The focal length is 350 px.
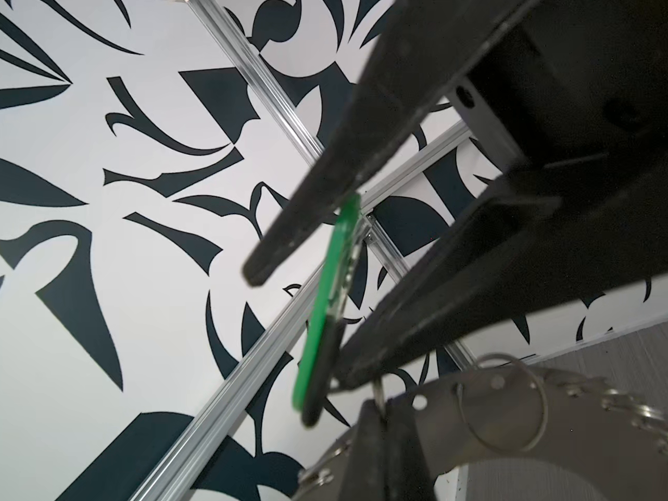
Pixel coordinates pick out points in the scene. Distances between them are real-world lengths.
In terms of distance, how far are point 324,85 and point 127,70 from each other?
1.025ft

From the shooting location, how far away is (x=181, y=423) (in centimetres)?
40.1

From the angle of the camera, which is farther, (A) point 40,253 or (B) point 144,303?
(B) point 144,303

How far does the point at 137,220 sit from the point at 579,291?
0.474 meters

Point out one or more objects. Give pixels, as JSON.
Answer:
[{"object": "keyring", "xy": [544, 413]}, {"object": "green key", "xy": [328, 302]}]

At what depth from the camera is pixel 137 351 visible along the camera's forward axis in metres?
0.398

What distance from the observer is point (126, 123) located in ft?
1.586

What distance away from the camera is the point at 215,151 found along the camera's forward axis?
0.567 meters

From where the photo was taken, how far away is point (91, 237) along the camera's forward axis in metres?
0.409

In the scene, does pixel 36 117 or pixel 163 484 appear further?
pixel 36 117

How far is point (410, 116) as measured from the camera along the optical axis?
6.1cm

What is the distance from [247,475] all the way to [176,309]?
0.191 metres

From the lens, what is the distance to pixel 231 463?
0.419m

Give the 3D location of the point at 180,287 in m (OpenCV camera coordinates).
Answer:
(-0.179, 0.039, 0.452)

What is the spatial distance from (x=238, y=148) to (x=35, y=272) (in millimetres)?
320

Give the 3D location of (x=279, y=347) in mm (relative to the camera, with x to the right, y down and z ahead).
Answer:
(-65, 114, 474)

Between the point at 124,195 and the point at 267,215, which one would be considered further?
the point at 267,215

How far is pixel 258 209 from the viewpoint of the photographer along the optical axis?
1.923 ft
